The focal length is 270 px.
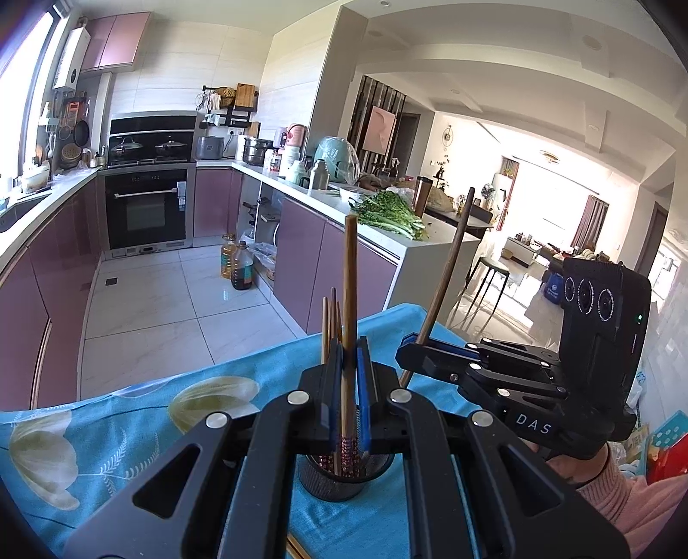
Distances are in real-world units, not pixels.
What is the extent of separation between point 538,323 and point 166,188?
4.027 meters

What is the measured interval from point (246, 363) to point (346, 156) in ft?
5.087

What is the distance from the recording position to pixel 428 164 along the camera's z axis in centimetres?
420.5

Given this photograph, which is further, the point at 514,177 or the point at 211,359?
the point at 514,177

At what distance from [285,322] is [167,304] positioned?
2.622 ft

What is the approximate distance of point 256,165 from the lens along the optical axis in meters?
1.870

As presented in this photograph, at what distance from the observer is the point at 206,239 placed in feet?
7.026

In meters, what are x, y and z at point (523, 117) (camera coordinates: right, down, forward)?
(2.677, -2.432, 2.792)

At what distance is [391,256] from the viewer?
82.0 centimetres

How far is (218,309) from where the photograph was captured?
1514 millimetres

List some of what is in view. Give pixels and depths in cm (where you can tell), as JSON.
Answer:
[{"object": "blue flowered tablecloth", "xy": [129, 422]}, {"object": "oven", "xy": [146, 211], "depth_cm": 164.7}, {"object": "black mesh holder", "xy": [344, 475]}]

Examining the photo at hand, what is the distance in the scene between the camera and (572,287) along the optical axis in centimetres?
13.6

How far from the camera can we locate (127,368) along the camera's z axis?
915 millimetres

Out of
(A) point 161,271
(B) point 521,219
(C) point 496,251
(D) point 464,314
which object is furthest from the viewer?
(B) point 521,219

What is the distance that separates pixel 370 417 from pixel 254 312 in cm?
163.7

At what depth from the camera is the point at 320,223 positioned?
109.9 cm

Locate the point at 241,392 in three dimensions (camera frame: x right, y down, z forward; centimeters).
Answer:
(-14.2, 15.4, 31.2)

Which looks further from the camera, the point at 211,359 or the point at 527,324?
the point at 527,324
